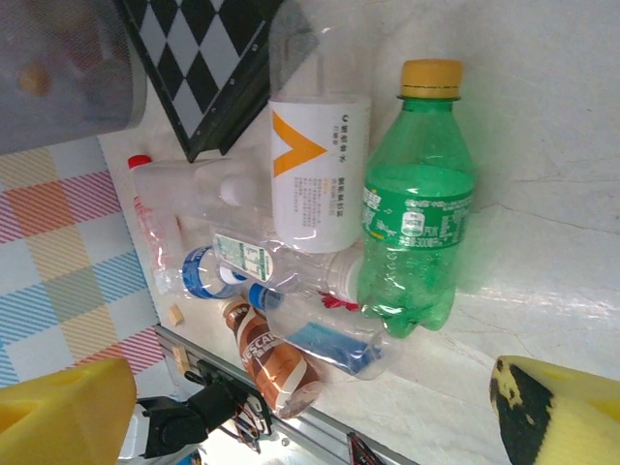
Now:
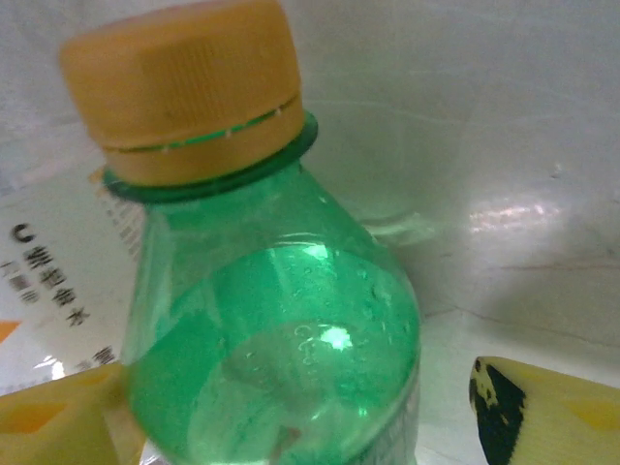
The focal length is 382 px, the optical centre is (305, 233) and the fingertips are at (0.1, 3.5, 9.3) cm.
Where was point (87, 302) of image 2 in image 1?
[347, 155]
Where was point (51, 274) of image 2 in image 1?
[344, 137]
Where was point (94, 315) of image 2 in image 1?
[347, 161]
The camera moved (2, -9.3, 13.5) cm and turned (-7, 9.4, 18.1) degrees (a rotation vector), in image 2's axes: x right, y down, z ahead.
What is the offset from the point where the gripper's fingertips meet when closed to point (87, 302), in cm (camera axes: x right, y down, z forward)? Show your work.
Match in image 1: (347, 155)
Lens distortion: small
With the camera's turn undone = (347, 155) rotated by (7, -9.4, -18.1) degrees = (251, 106)
Shift in y = 106 - 302 = -196 px
Pixels from centre = 106 - 233 = -127 px
Depth = (focal length · move down - pixels from centre · move ahead) / shift = (382 · (-9.3) - (-127) · 13.5) / (-196) = (-3552.6 - (-1714.5)) / (-196) = -1838.1 / (-196) = 9.4 cm
Right of the camera = (x - centre x) · depth / focal length = (87 - 305) · 9.4 / 382 = -5.4 cm
Down from the camera = (y - centre y) · depth / focal length = (302 - 233) · 9.4 / 382 = 1.7 cm
Offset = (right, down, depth) - fingertips = (-5.4, 1.7, 9.4) - (0.1, 3.5, 9.3) = (-5.5, -1.8, 0.1) cm
Between the fingers? no
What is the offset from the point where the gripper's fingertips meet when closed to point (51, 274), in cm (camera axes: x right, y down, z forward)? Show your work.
Match in image 1: (344, 137)
Lens distortion: small
With the camera's turn undone = (344, 137) rotated by (7, -9.4, -18.1) degrees = (242, 88)
Shift in x = 242 - 51 = 191 px
Pixels from centre = 242 - 305 = -63 px
Depth = (focal length · move right - pixels from centre · move ahead) / shift = (382 · 2 - (-63) · 13.5) / 191 = (764 - (-850.5)) / 191 = 1614.5 / 191 = 8.5 cm
Right of the camera = (x - centre x) · depth / focal length = (51 - 305) · 8.5 / 382 = -5.7 cm
Down from the camera = (y - centre y) · depth / focal length = (274 - 233) · 8.5 / 382 = 0.9 cm
Offset = (right, down, depth) - fingertips = (-5.7, 0.9, 8.5) - (0.1, 3.5, 9.3) = (-5.8, -2.6, -0.8) cm
Between the fingers? no
